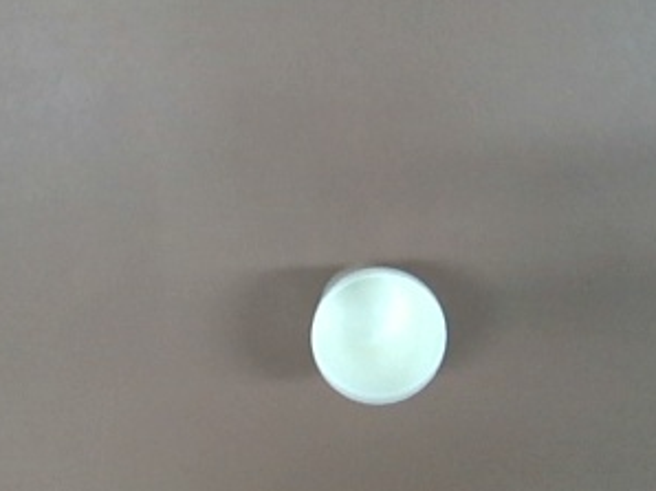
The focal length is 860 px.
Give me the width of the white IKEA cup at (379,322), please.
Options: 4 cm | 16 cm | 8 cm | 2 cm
8 cm
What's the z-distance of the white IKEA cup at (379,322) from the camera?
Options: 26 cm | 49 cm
49 cm
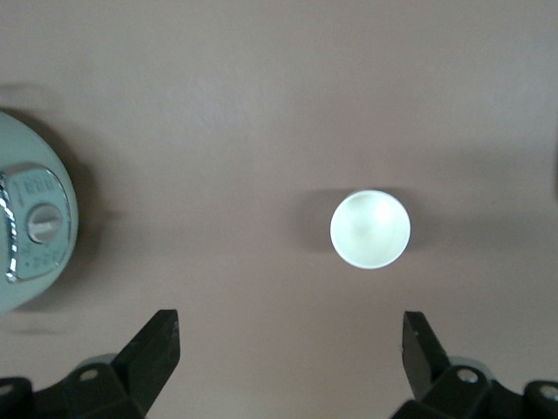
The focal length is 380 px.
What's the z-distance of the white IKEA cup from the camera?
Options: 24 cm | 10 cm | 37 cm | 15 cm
37 cm
